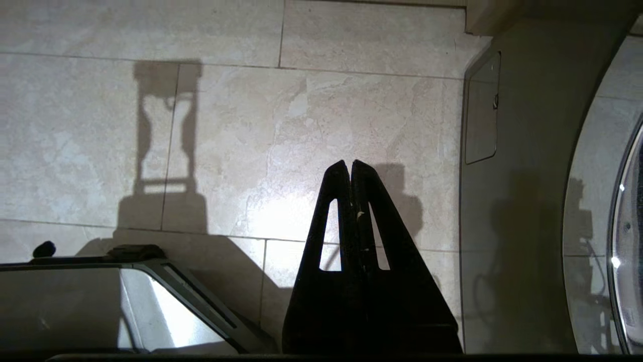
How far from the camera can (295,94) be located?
2.027ft

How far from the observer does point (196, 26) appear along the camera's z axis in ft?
2.074

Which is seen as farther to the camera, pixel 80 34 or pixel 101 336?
pixel 80 34

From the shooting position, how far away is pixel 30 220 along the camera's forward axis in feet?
1.991

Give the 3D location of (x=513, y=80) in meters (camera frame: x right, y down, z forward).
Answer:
(0.253, -0.133, 0.431)

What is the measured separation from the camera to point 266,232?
1.962ft

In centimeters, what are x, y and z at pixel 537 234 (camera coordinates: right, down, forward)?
(23.4, 5.9, 35.3)

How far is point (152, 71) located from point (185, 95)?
0.269 feet

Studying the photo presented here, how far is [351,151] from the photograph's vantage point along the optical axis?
60.8 centimetres

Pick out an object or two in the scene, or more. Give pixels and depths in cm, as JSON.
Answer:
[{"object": "floor tiles", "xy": [251, 126], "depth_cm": 61.4}]

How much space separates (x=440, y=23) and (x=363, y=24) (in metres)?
0.148

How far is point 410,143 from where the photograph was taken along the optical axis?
1.990ft

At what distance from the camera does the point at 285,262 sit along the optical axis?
593 millimetres

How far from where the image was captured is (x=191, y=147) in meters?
0.613

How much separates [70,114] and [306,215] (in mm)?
499

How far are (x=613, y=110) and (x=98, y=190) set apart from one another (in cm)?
75.3

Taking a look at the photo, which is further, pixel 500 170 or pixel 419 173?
pixel 419 173

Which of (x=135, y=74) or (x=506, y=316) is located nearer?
(x=506, y=316)
